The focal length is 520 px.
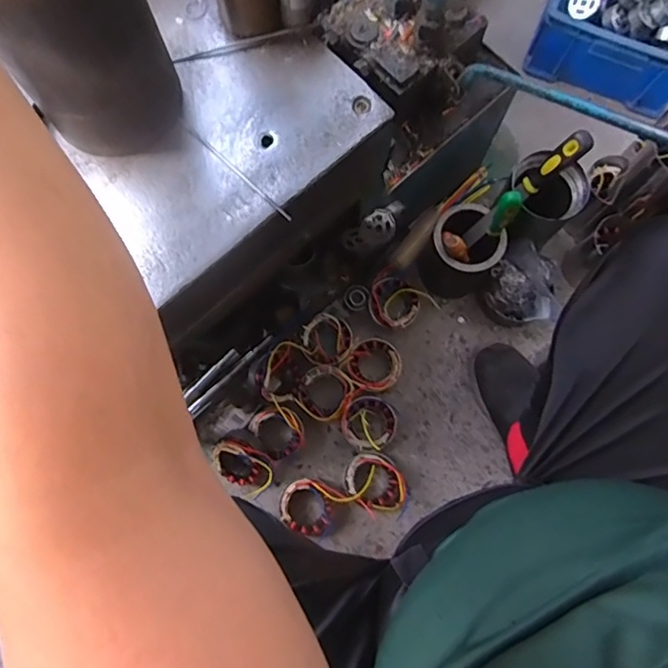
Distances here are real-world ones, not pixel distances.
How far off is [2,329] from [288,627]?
139 mm

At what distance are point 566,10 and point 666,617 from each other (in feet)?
3.380

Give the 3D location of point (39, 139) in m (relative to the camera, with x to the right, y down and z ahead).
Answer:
(-0.127, -0.084, 0.225)

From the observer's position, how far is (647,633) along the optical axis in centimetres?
27.1

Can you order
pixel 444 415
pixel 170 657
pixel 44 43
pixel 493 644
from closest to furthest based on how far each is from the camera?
pixel 170 657 → pixel 493 644 → pixel 44 43 → pixel 444 415

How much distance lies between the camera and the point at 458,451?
88.5 cm

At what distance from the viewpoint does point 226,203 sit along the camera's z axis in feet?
1.656

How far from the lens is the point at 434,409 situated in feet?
2.958

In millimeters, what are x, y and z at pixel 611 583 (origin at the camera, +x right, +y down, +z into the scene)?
(168, 151, 317)

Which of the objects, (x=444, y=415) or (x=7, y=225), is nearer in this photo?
(x=7, y=225)

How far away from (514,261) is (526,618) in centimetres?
64.4

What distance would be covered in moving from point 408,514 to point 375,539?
66mm

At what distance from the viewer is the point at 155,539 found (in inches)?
6.61

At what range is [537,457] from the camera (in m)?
0.538

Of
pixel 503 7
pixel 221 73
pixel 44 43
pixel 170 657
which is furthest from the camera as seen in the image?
pixel 503 7

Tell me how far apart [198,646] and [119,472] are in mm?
58

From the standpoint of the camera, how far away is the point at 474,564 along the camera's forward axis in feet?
1.270

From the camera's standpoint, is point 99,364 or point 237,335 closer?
point 99,364

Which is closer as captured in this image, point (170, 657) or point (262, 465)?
point (170, 657)

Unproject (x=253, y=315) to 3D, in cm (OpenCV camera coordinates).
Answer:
(-12.9, -3.0, 84.6)

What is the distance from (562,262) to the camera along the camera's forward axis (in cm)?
97.3

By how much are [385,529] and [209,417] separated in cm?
34.6

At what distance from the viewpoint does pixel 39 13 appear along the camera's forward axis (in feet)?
1.159
